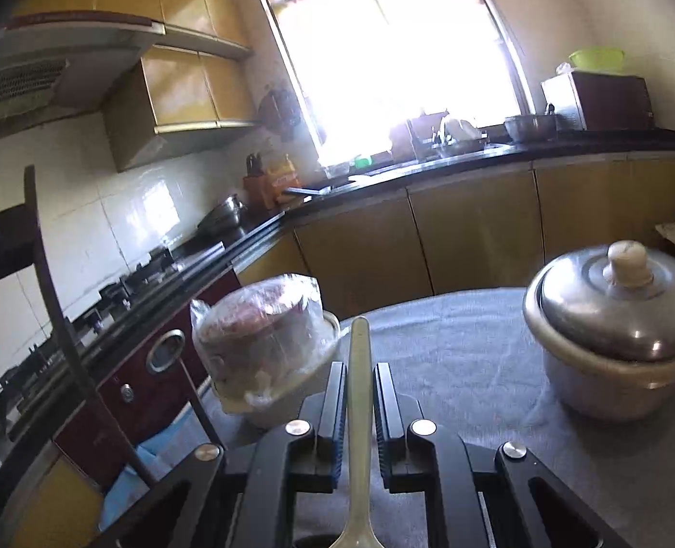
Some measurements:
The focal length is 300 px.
For the point at [563, 288] and the point at [330, 251], whose distance to the camera is larger?
The point at [330, 251].
From the camera's point of view, is the point at [424, 248] more than 2 m away?
No.
In three-dimensional space, how far apart are the point at [416, 119] and the point at [424, 248]?
0.718 m.
Estimate how far from the lens the point at [416, 119] is.
1.238 m.
How far is the point at [566, 452] from me, looking through this camera?
0.167 m.
At what distance from the camera does the point at [327, 282] appear?
1.110 m.
the depth at the point at [341, 190]?
1.014 m.
